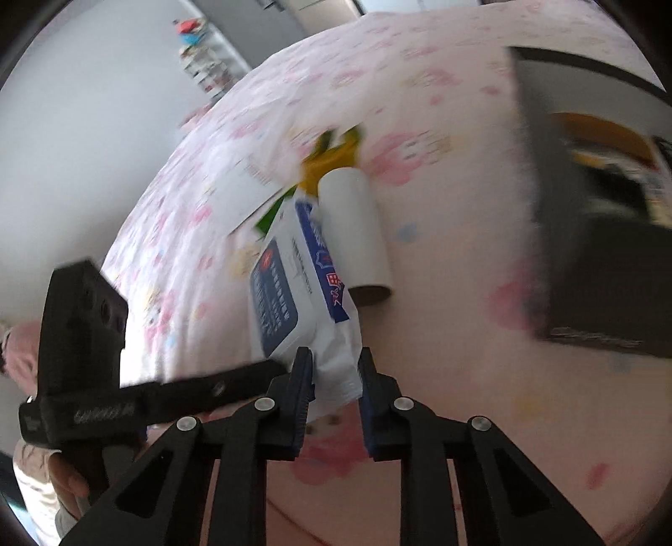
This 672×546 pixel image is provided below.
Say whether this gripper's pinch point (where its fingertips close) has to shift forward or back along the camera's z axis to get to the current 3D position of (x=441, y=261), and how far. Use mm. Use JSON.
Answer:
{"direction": "forward", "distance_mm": 37}

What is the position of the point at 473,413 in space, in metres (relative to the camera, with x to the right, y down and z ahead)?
(0.081, 0.072, 0.120)

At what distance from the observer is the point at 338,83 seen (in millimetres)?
388

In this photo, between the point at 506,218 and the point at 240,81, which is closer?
the point at 506,218

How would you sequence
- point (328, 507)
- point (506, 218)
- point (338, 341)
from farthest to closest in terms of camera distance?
point (506, 218) → point (328, 507) → point (338, 341)

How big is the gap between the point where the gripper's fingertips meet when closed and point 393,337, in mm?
50

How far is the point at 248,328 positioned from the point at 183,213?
29.2 cm

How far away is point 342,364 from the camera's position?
0.347ft

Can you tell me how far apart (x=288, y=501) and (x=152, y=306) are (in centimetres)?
30.0

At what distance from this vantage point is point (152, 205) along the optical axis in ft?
1.89

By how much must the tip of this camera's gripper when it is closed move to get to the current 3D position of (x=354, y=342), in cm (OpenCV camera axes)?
(0.8, -1.3, -2.0)

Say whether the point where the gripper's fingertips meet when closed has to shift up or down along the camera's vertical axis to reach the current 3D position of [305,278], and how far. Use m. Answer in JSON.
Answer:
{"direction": "up", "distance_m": 0.041}

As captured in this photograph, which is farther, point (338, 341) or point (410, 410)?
point (338, 341)

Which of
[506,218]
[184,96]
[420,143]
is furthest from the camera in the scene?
[184,96]

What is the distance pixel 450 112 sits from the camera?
22.5 cm

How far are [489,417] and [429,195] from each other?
0.556 feet

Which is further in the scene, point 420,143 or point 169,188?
point 169,188

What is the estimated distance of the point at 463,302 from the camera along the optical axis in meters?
0.15

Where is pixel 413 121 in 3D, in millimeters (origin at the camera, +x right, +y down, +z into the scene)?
(93, -190, 241)

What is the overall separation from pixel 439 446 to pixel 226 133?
660 millimetres

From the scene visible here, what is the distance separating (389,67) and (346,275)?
450 mm

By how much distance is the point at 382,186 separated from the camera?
0.22m

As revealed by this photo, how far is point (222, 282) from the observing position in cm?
25.5

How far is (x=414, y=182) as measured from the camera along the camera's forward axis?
204 mm

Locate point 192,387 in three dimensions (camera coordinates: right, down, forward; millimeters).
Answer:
(-56, 40, 88)

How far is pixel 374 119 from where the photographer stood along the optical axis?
276 millimetres

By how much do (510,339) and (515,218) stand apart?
0.301 feet
